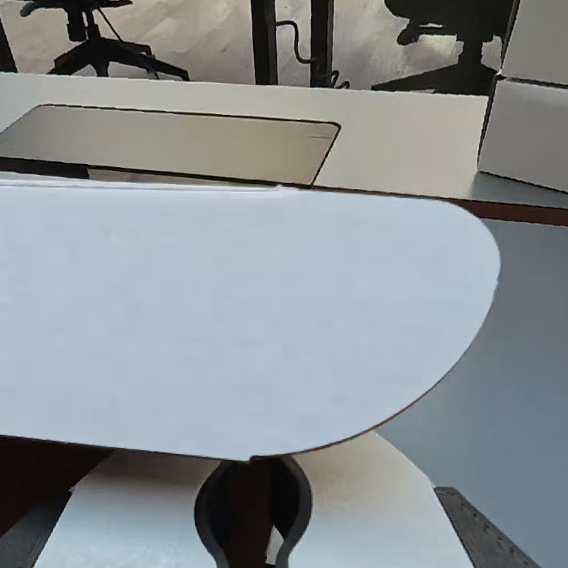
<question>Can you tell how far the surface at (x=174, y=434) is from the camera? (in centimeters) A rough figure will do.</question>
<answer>Its depth is about 8 centimeters.</answer>
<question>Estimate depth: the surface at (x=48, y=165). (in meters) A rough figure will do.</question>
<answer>I'd estimate 0.45 meters.</answer>
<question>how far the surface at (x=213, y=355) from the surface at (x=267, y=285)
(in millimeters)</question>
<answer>I'd say 14 millimeters.</answer>
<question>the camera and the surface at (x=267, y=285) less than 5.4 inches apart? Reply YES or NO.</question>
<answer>YES.</answer>
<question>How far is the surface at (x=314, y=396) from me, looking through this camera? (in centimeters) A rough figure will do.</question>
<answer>Depth: 8 centimeters.</answer>
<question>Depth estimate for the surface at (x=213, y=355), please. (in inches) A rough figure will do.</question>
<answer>The surface at (x=213, y=355) sits about 3 inches away.</answer>
